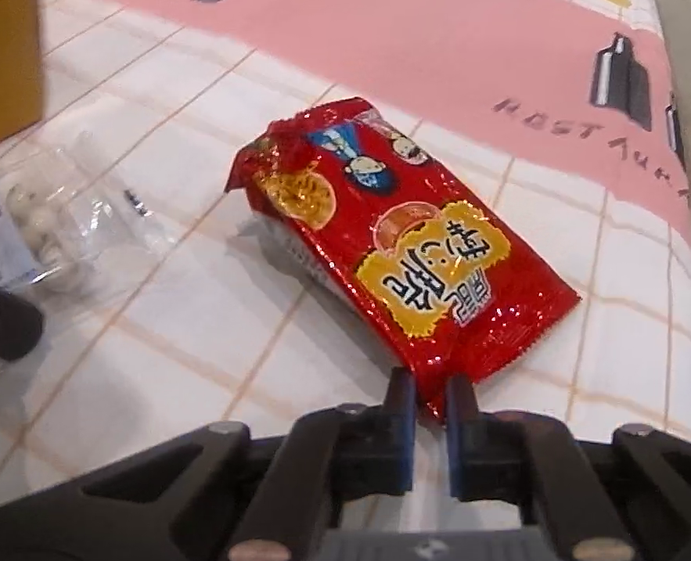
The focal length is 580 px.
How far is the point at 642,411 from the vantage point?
176 mm

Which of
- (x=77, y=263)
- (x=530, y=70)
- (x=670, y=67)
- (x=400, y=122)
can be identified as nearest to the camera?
(x=77, y=263)

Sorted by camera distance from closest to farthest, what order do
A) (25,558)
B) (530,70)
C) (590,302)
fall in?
(25,558)
(590,302)
(530,70)

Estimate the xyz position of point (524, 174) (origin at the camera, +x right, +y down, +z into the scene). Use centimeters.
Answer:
(8.0, -4.8, 25.3)

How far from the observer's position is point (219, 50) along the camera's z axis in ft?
0.931

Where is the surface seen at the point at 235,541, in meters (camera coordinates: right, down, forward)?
(-0.013, 0.030, 0.062)

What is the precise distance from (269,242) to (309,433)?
4.78 inches

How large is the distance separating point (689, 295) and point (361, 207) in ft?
0.514

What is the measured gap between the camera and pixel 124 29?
11.29 inches

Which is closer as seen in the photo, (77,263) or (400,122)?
(77,263)

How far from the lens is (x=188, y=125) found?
0.782 feet

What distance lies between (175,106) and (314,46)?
94 millimetres

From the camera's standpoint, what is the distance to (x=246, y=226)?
0.206 meters

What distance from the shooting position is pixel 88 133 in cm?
22.6

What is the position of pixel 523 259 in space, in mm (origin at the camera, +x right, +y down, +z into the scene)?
(48, -6, 155)

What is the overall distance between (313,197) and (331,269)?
2.3cm

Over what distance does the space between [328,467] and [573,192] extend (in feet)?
0.692

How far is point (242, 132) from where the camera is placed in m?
0.240

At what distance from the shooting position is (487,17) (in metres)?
0.372

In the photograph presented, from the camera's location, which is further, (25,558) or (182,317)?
(182,317)

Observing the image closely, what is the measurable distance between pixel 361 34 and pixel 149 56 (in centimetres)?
12.3

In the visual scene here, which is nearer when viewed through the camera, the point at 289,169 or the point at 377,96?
the point at 289,169

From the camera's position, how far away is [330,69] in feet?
0.943
